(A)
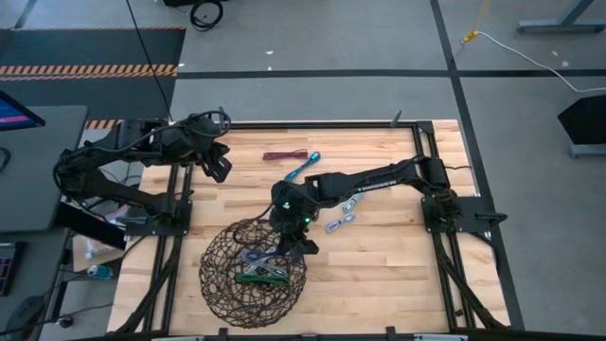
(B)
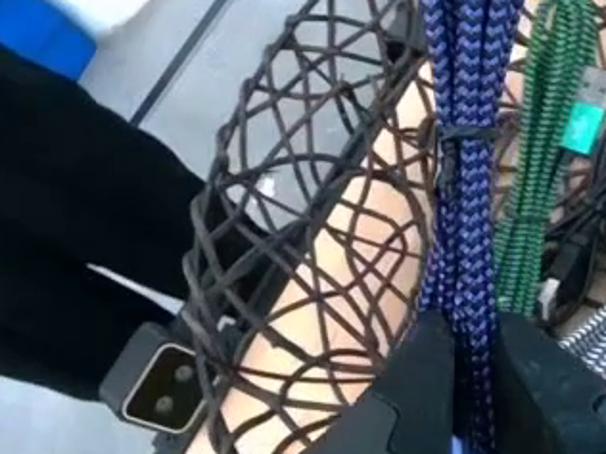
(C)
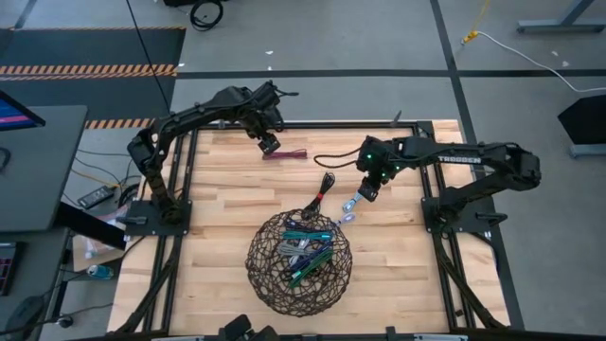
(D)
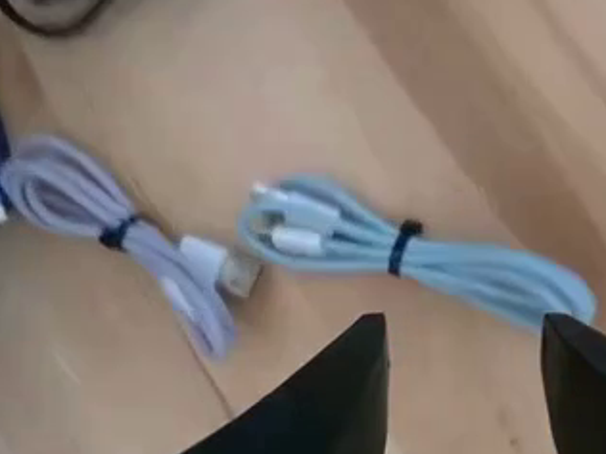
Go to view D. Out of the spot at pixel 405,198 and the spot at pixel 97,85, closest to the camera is the spot at pixel 405,198.
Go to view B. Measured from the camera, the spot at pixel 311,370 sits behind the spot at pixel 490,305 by 23.9 cm.
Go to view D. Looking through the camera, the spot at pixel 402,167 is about 20.0 cm away.
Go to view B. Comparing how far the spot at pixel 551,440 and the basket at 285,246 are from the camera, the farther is the basket at 285,246.
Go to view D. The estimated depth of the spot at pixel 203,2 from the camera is 22.3 cm.
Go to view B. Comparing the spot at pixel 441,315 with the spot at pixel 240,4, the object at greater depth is the spot at pixel 240,4.
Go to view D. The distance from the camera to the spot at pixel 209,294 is 21.3 cm.
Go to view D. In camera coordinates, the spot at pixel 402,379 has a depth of 20.4 cm.
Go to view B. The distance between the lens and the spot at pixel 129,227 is 75.2 cm.
